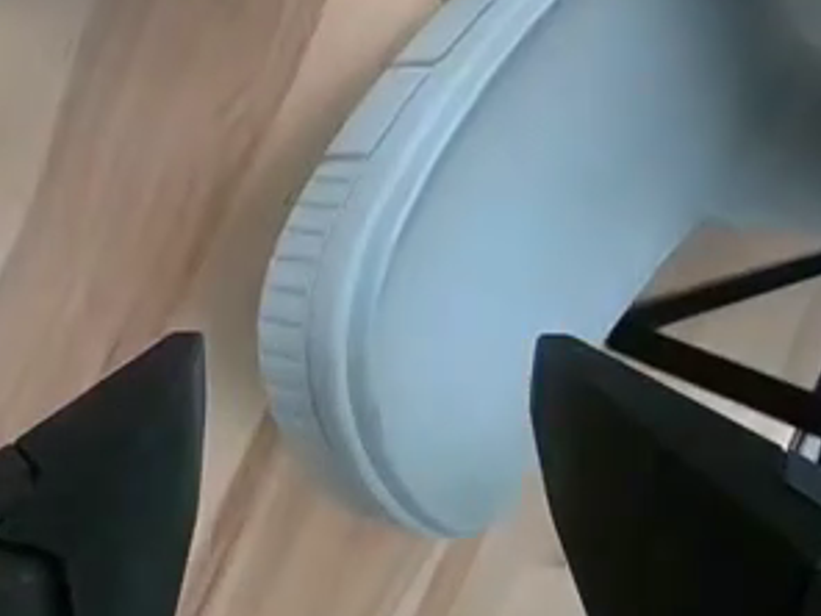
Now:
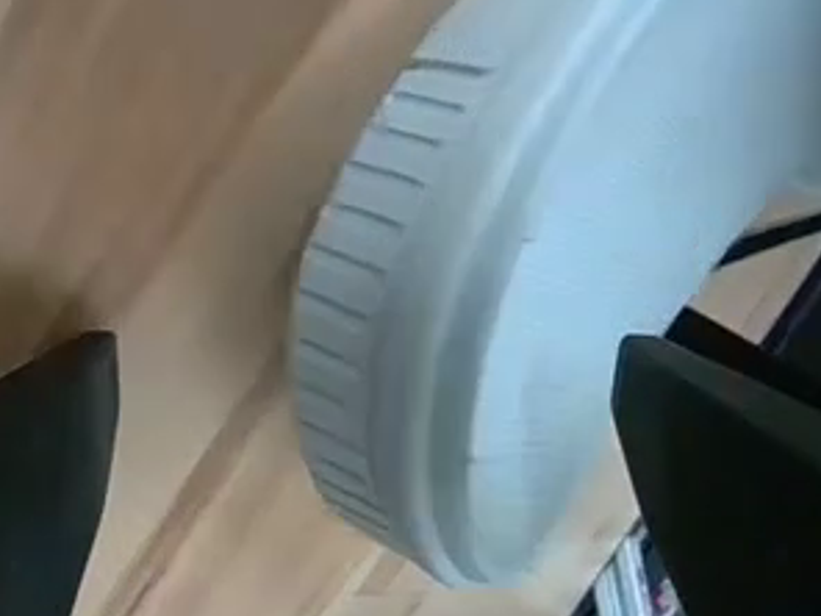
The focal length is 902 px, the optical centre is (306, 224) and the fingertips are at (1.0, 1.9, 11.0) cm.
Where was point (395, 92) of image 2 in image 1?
[314, 177]
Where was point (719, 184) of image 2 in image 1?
[636, 217]
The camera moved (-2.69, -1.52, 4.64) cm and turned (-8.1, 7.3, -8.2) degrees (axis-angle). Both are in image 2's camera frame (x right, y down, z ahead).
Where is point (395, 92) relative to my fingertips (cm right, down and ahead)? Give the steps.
In image 1: (314, 177)
Lens distortion: small
Without the rotation = (314, 177) rotated by (8.1, -7.3, 8.2) degrees = (214, 40)
Disparity in x = 214 - 395 = -181 px
Pixels from centre = 214 - 306 = -92 px
Depth = (focal length × move right - pixels from centre × move ahead) / disparity = (902 × (-2.69) - (-92) × 4.64) / (-181) = (-2426.38 - (-426.88)) / (-181) = -1999.5 / (-181) = 11.0 cm
Right of the camera = (x - centre x) × depth / focal length = (395 - 306) × 11.0 / 902 = 1.1 cm
Down from the camera = (y - centre y) × depth / focal length = (92 - 224) × 11.0 / 902 = -1.6 cm
From the fingertips = (right, down, depth) - fingertips = (1.1, -1.6, 11.0) - (1.0, 1.9, 11.0) = (0.1, -3.5, 0.0) cm
Between the fingers? no
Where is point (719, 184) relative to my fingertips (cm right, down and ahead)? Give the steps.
In image 1: (636, 217)
Lens distortion: small
Without the rotation = (636, 217) rotated by (8.1, -7.3, 8.2) degrees = (520, 129)
Disparity in x = 520 - 719 = -199 px
Pixels from centre = 520 - 306 = 214 px
Depth = (focal length × move right - pixels from centre × move ahead) / disparity = (902 × (-2.69) - 214 × 4.64) / (-199) = (-2426.38 - 992.96) / (-199) = -3419.34 / (-199) = 17.2 cm
Right of the camera = (x - centre x) × depth / focal length = (719 - 306) × 17.2 / 902 = 7.9 cm
Down from the camera = (y - centre y) × depth / focal length = (184 - 224) × 17.2 / 902 = -0.8 cm
From the fingertips = (right, down, depth) - fingertips = (7.9, -0.8, 17.2) - (1.0, 1.9, 11.0) = (6.9, -2.7, 6.2) cm
Between the fingers? no
